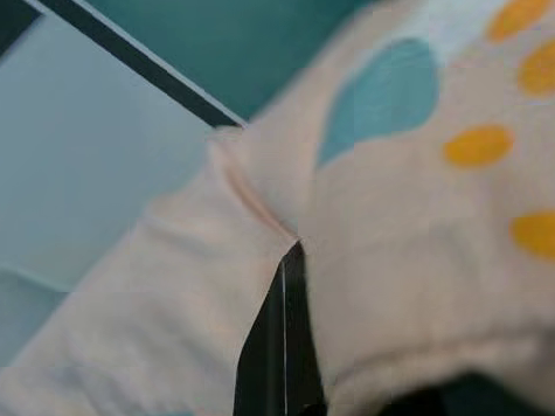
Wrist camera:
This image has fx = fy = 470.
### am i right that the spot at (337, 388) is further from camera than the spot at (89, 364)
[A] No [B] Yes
[A]

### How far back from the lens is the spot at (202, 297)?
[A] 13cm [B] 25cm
[A]

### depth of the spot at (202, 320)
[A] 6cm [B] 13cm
[B]

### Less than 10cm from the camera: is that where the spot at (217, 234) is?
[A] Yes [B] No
[B]

